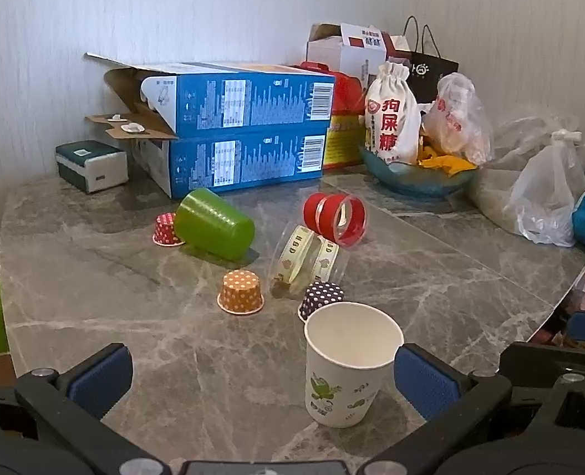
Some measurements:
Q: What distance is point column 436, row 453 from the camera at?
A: About 0.063 m.
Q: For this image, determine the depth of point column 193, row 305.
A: About 0.422 m.
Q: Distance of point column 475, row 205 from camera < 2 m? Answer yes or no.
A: Yes.
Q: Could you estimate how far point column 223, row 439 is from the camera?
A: About 0.280 m.
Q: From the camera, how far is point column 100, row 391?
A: About 0.106 m.
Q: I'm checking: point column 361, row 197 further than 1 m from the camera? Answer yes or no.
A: No.
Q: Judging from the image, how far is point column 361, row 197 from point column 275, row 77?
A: About 0.262 m.
